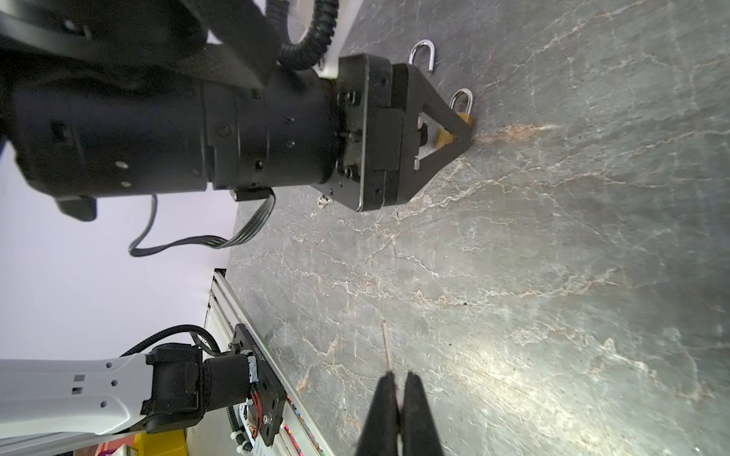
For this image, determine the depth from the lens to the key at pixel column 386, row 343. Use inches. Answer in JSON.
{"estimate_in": 10.3}

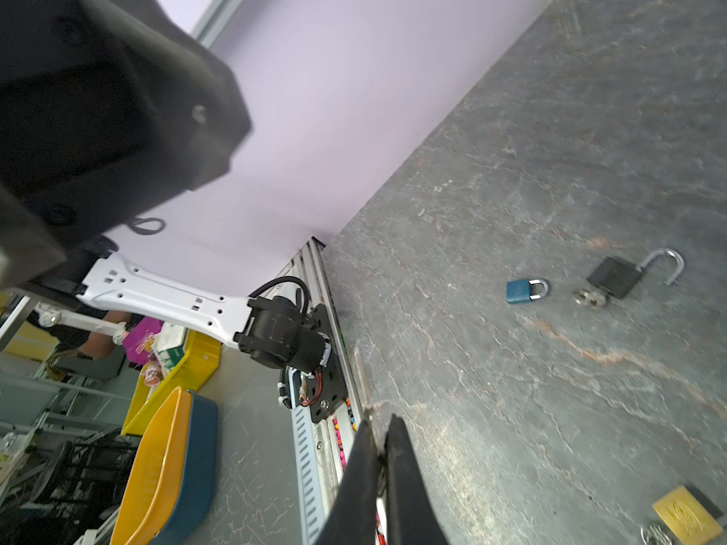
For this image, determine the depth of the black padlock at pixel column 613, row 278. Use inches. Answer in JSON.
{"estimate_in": 10.9}

